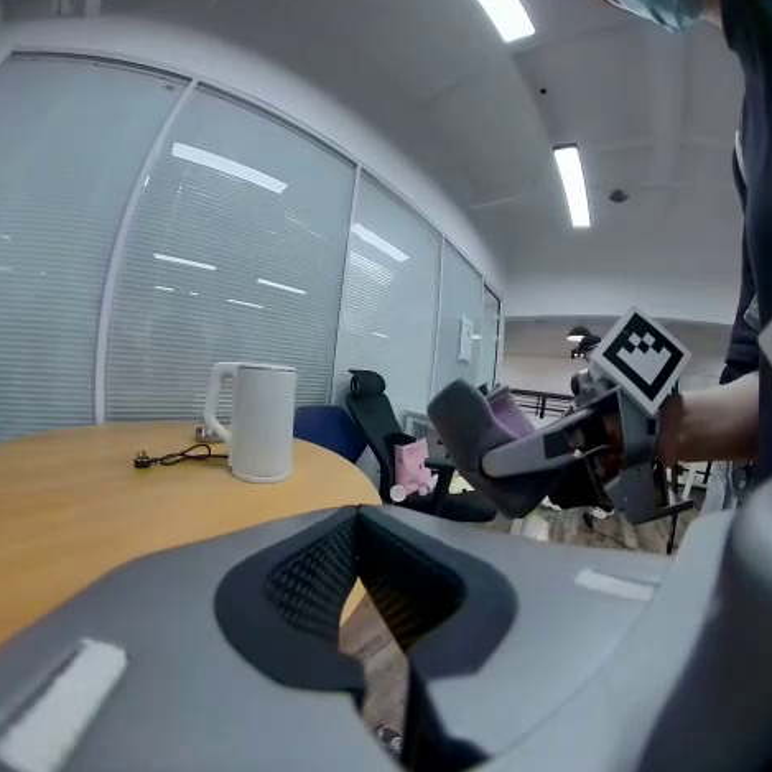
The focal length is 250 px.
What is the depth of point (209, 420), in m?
0.489
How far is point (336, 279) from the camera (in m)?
1.348
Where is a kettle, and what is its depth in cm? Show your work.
Pixel: (260, 423)
Edges: (202, 418), (293, 425)
Apparent size = sqrt((293 - 202)**2 + (425 - 418)**2) = 91 px
Actual size ~ 20.2 cm
Depth = focal length * actual size / apparent size = 250 * 20.2 / 91 = 55.5 cm
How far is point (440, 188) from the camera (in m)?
2.090
